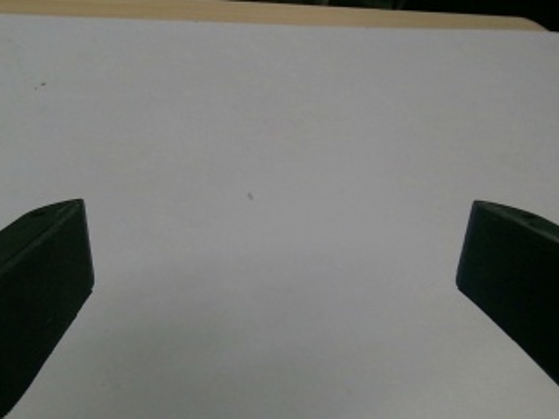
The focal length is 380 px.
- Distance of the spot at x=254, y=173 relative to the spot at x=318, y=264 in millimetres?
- Straight line: 74 millimeters.
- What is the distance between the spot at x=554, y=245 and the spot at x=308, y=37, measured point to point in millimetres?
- The distance is about 365 millimeters.
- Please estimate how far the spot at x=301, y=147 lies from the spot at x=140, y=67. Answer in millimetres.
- The distance is about 144 millimeters.
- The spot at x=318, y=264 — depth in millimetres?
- Depth: 215 millimeters.
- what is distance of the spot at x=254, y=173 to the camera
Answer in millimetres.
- The depth is 248 millimeters.
